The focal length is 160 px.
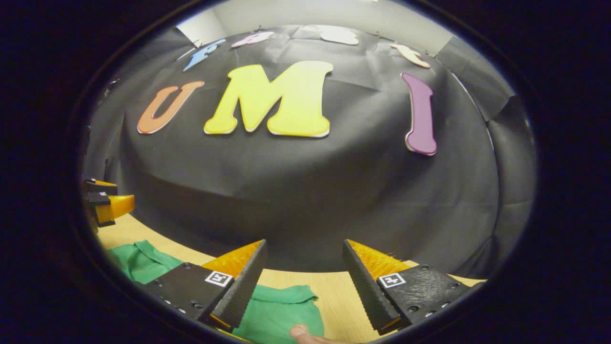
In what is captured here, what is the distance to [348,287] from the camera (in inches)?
9.31

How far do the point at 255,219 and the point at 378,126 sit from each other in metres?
0.381

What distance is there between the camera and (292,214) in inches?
12.51

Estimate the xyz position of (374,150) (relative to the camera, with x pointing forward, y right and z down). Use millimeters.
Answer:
(326, 157, -70)

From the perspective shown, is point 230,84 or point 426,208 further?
point 230,84

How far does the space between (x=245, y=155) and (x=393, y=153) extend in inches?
13.78

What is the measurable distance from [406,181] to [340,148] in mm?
198

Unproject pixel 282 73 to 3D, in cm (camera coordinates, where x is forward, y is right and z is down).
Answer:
(36.1, -7.7, -36.0)

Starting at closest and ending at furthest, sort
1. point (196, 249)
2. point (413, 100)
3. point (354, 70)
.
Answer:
point (196, 249) → point (413, 100) → point (354, 70)

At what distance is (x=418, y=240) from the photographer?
1.037 ft

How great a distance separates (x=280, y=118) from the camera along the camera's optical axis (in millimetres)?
333

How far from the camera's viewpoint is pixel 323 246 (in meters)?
0.319

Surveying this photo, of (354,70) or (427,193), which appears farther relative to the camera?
(354,70)

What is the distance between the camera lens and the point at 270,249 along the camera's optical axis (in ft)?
1.026

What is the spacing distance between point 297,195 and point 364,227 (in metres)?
0.180

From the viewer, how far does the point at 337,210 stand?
0.323 meters

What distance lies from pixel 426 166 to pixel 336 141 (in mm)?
272

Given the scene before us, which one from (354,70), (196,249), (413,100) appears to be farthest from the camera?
(354,70)

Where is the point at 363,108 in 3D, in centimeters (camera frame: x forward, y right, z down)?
(33.4, 14.2, -19.6)

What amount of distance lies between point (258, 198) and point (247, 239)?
0.118 m

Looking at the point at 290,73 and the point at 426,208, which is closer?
the point at 426,208

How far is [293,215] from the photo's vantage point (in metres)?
0.318

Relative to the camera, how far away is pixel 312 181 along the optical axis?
32.0 cm
